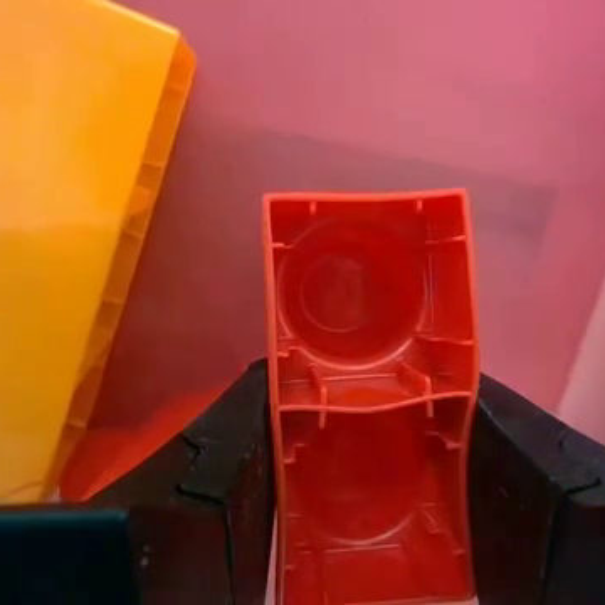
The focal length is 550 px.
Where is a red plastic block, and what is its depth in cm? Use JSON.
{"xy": [368, 387], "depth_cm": 9.5}
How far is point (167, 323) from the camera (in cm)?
13.1
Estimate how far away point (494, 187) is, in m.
0.133
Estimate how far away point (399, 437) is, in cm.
9.3
